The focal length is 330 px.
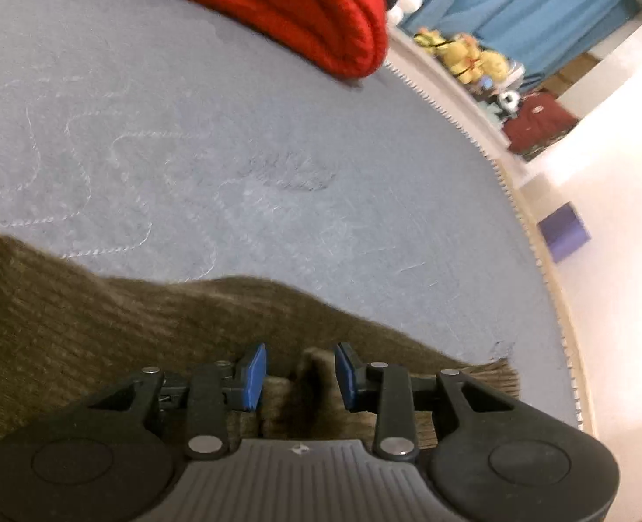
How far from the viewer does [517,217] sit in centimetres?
112.1

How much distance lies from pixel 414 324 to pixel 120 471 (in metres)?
0.330

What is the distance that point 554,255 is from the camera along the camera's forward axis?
47.78 inches

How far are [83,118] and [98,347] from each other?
0.221 meters

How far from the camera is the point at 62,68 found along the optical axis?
8.74 inches

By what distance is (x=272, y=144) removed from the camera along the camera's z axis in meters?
0.362

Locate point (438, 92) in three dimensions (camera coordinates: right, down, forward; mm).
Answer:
(500, -706, 1173)

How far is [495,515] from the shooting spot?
35 millimetres

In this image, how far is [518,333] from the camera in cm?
53.3

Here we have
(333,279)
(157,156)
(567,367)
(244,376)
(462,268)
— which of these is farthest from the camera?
(567,367)

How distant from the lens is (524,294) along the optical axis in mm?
688

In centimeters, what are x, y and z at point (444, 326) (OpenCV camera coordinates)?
(15.2, 7.9, 37.7)

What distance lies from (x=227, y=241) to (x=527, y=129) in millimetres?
1594

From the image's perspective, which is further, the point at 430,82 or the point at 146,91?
the point at 430,82

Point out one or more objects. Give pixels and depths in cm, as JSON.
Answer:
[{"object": "red folded blanket", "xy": [312, 17], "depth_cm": 54.5}, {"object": "grey bed", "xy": [268, 153], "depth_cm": 34.5}]

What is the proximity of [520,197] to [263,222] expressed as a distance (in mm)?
1322

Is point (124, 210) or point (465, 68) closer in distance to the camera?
point (124, 210)

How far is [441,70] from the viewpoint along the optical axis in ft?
3.635
